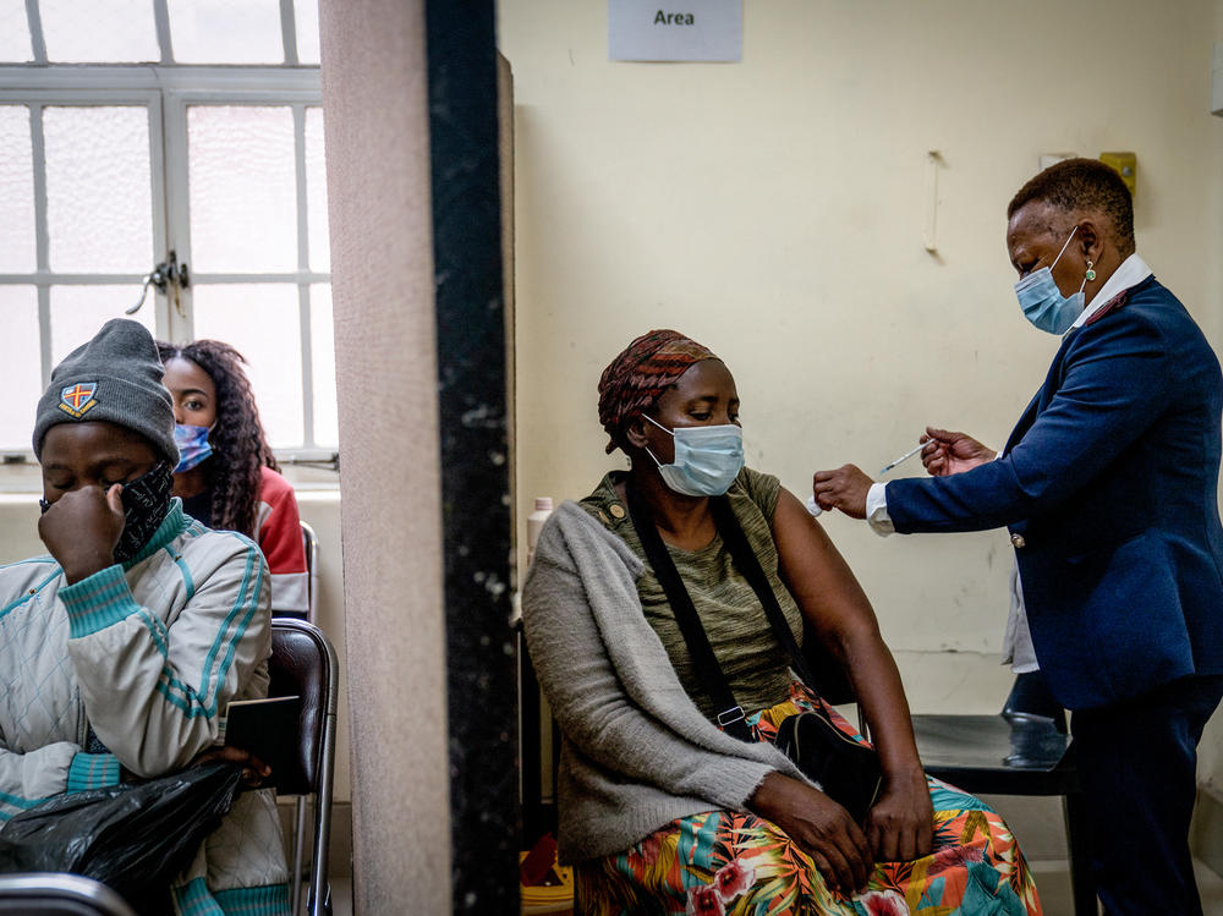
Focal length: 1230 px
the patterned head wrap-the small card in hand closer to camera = The small card in hand.
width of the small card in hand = 0.10 m.
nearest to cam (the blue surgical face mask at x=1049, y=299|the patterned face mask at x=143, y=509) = The patterned face mask.
